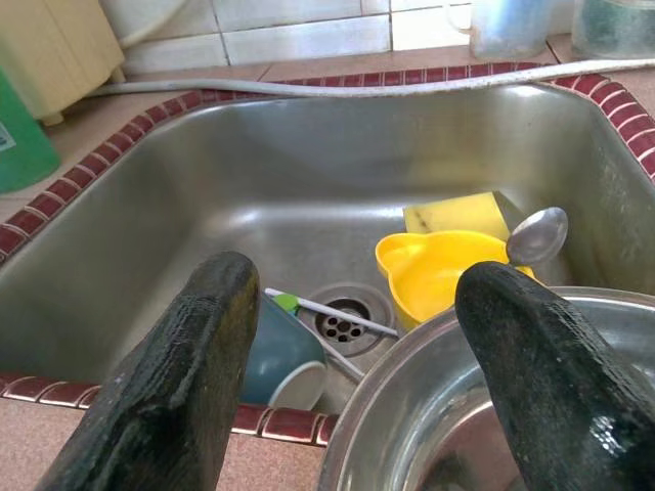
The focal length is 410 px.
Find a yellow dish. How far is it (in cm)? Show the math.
Location: (424, 265)
Endpoints: (389, 287), (501, 240)
Span in pixels = sqrt((501 - 389)^2 + (287 - 240)^2) = 121 px
Real span ≈ 10.0 cm
Depth = focal length * real span / span in pixels = 410 * 10.0 / 121 = 33.9 cm
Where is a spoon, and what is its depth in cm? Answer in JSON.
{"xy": [535, 240], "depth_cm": 31.0}
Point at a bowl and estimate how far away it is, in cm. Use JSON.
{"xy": [420, 411], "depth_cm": 13.1}
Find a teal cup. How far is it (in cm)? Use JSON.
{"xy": [285, 373], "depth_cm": 26.7}
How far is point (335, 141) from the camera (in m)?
0.425
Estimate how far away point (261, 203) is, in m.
0.482
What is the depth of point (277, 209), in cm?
48.4
